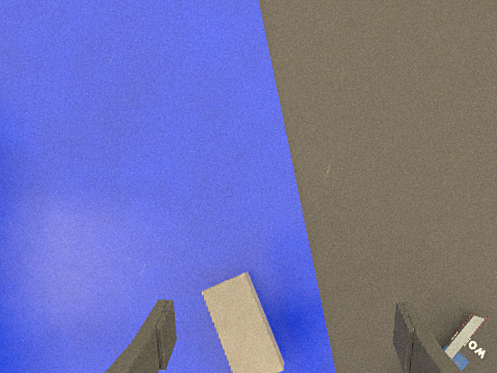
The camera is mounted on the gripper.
The estimated depth of the block at x=242, y=327 from the camera is 11.3 inches.
By my estimate, pixel x=203, y=6 is 13.8 inches from the camera.
Relative to the camera, pixel x=289, y=291 sits at a depth of 12.3 inches.
The block at x=242, y=327 and pixel x=306, y=185 sit about 4.3 inches from each other.
The estimated depth of pixel x=84, y=27 from the camera is 14.1 inches.
Pixel x=306, y=185 appears at a camera distance of 12.8 inches.
The estimated depth of pixel x=311, y=2 from the camera is 13.6 inches.
